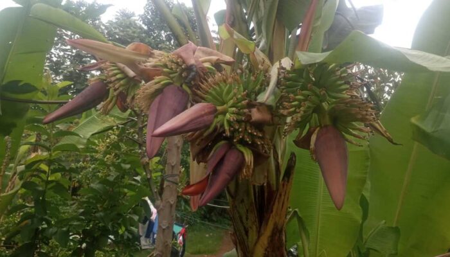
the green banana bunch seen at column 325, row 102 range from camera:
163.9cm
